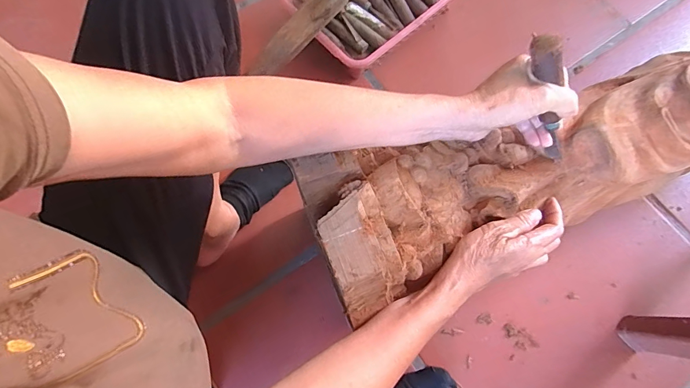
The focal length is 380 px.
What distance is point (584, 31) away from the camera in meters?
0.807

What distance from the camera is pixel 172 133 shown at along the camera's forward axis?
9.71 inches

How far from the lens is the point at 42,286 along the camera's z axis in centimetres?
19.4

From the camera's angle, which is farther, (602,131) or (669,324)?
(669,324)

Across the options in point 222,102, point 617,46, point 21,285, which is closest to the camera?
point 21,285

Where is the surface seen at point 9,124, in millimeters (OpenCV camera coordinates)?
(-148, -30, 168)

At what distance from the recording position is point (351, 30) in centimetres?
71.6

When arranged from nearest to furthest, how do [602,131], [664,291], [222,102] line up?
[222,102] < [602,131] < [664,291]

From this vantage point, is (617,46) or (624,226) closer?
(624,226)

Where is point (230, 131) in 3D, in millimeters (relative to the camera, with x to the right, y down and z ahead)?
(-89, -49, 298)

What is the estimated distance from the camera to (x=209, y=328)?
2.056 feet

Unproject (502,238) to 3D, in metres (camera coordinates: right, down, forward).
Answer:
(0.157, 0.045, 0.382)

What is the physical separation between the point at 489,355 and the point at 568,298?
0.550 feet

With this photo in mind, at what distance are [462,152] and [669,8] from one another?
76.3 centimetres

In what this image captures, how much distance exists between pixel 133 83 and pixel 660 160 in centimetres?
53.3

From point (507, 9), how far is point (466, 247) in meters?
0.670

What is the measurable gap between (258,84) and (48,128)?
0.519 feet

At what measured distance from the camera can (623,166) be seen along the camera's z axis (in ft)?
1.368

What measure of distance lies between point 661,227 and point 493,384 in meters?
0.411

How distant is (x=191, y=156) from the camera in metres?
0.286

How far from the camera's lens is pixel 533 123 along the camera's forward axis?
418mm

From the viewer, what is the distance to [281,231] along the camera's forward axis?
665 millimetres

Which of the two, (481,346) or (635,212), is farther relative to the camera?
(635,212)
